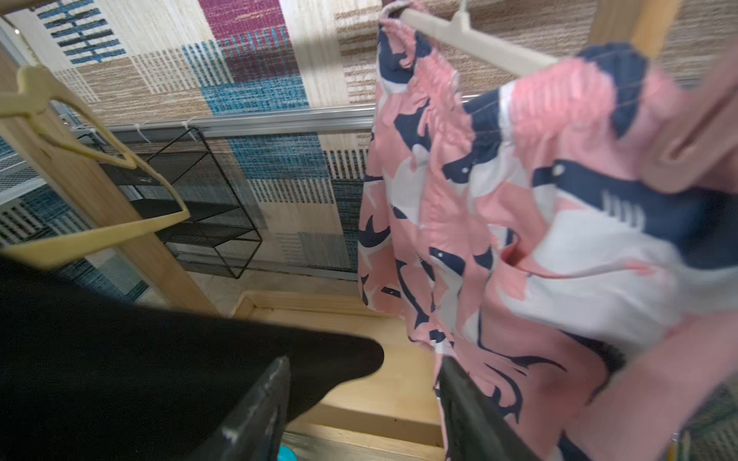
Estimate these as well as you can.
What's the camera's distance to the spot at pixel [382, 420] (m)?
It's 0.429 meters away.
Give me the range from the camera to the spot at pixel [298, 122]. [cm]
Roughly 44.2 centimeters.
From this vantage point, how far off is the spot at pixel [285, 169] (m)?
The camera is 0.561 meters from the spot at pixel [285, 169].
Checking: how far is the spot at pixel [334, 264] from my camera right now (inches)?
The camera is 28.3 inches from the spot at pixel [334, 264].
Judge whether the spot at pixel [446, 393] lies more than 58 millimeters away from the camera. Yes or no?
Yes.
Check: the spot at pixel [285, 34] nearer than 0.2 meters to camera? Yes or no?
No.
